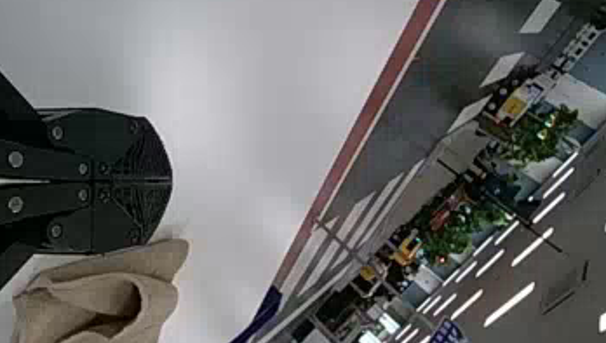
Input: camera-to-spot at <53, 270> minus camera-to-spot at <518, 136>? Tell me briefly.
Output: About -7.43 meters.
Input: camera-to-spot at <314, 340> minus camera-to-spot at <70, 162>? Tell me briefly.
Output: About 8.31 meters.
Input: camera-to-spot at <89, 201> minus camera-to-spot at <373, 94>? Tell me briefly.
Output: About -2.88 meters.
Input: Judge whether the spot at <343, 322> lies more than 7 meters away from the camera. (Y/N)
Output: Y
